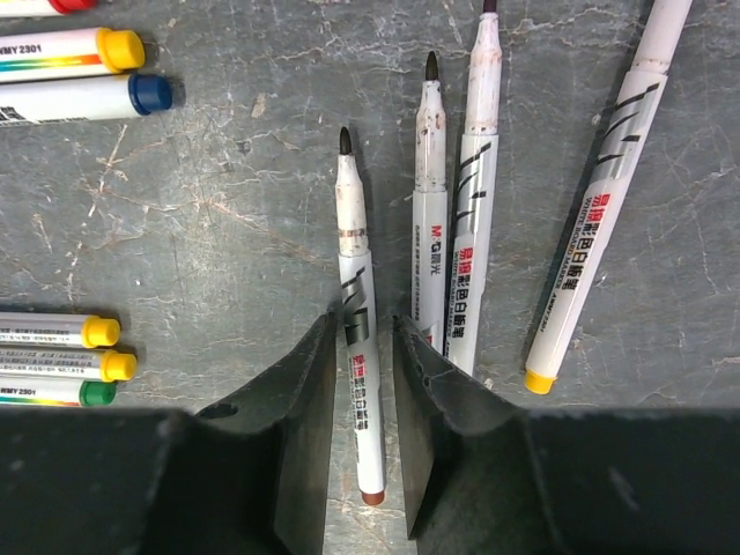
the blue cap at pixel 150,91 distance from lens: 5 inches
